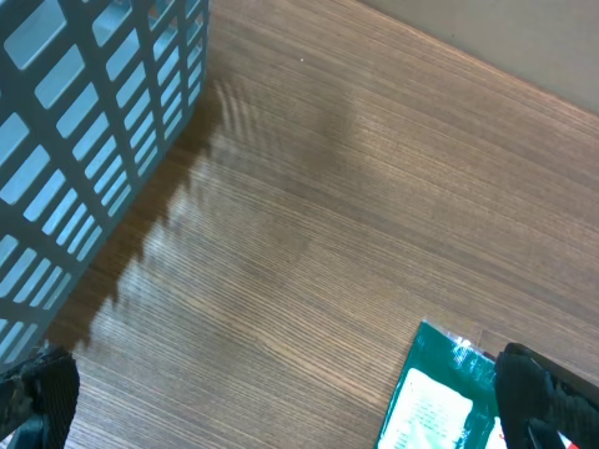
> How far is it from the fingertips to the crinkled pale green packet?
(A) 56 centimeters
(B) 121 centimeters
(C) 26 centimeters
(C)
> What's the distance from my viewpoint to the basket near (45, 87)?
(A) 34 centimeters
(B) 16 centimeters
(B)
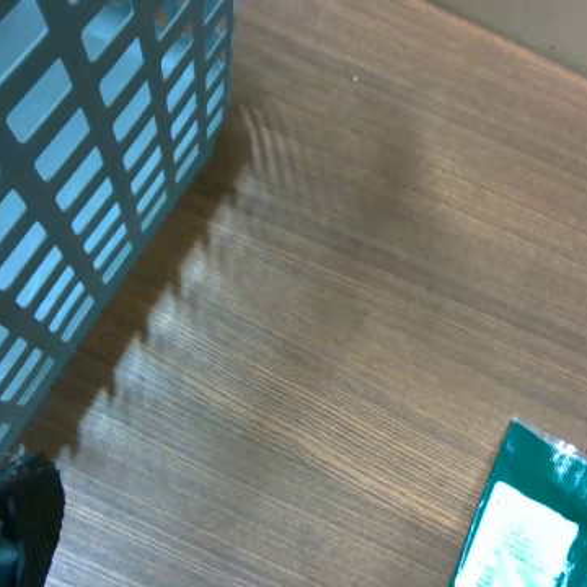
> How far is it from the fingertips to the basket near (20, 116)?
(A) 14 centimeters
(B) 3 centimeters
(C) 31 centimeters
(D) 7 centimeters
(A)
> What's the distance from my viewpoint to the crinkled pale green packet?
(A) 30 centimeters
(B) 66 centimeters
(A)
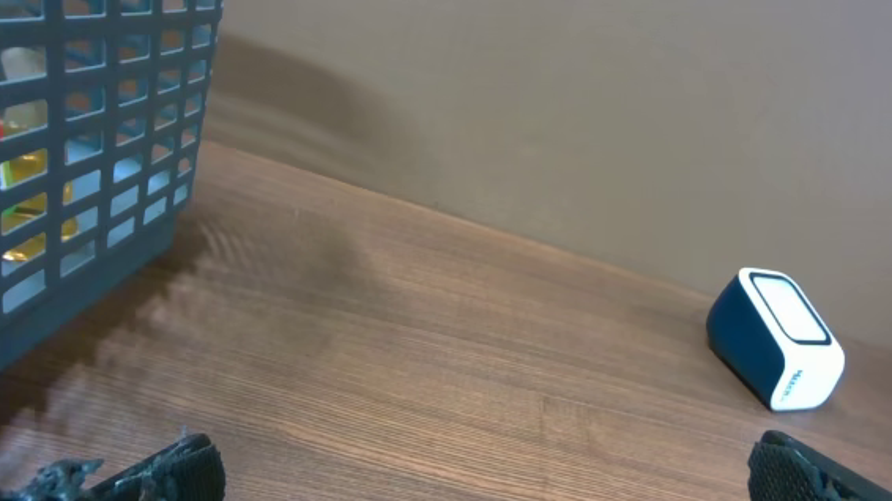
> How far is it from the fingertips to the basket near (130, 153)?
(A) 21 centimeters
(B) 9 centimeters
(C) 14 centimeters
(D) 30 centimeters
(D)
